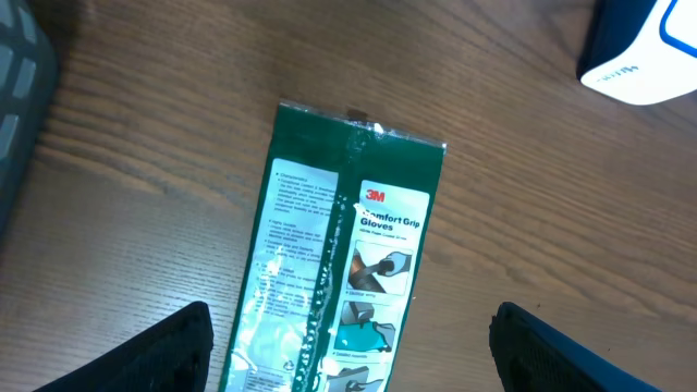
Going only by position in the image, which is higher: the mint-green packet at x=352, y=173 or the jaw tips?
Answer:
the mint-green packet at x=352, y=173
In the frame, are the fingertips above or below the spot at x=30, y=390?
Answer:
above
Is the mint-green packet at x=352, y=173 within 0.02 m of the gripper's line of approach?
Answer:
no
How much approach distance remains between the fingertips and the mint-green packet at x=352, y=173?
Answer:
roughly 0.185 m
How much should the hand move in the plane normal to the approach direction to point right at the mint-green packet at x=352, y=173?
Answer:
right: 0.001 m, then down: 0.034 m
